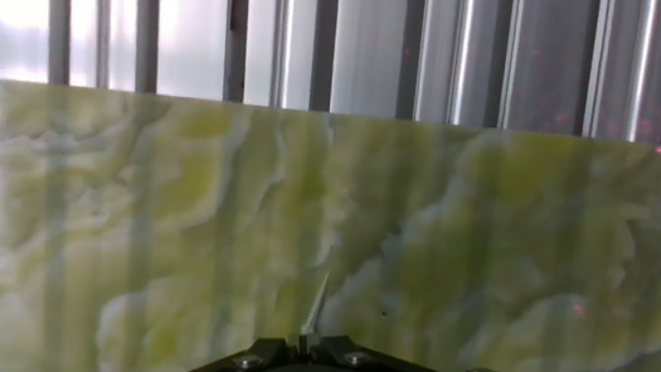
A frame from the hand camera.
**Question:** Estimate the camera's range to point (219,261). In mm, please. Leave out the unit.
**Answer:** 269

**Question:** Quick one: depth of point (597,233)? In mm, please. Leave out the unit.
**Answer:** 269

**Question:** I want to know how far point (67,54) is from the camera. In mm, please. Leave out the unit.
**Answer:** 257

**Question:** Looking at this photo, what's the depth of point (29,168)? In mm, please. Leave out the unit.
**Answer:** 262

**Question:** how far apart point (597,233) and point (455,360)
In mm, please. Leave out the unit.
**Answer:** 89

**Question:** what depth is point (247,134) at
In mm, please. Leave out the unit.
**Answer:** 261

